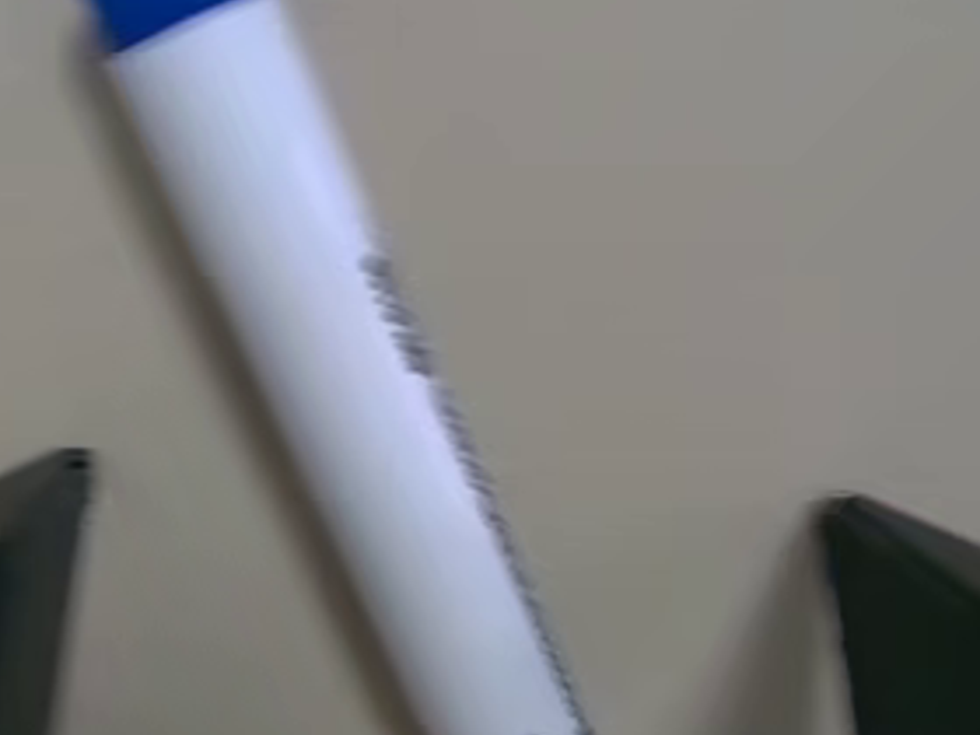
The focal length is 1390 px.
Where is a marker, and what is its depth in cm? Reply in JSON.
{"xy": [208, 57], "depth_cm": 11.5}
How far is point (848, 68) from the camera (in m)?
0.13
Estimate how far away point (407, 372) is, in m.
0.12
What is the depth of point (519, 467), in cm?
13.8
